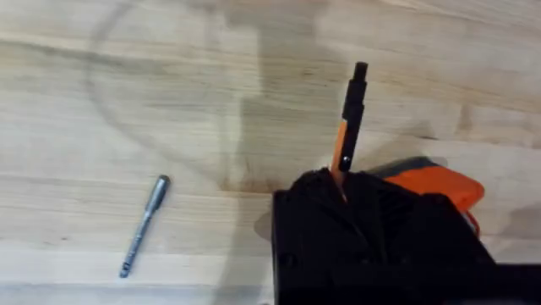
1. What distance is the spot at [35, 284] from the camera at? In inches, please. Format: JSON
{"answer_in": 15}
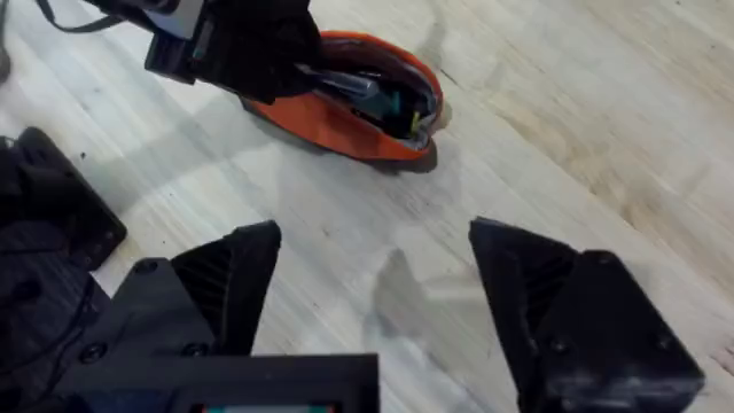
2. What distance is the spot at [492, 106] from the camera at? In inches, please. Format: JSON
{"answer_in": 17}
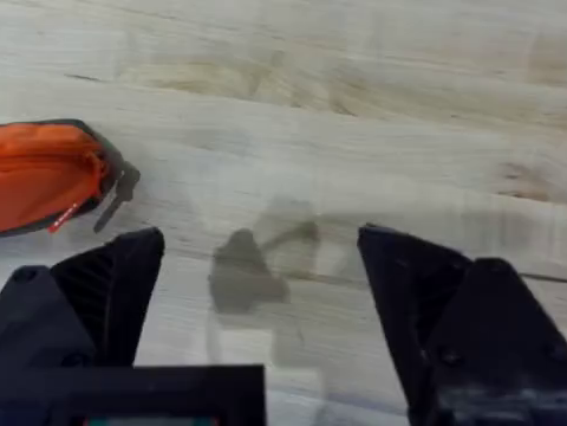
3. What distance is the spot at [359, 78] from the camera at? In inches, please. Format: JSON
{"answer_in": 14}
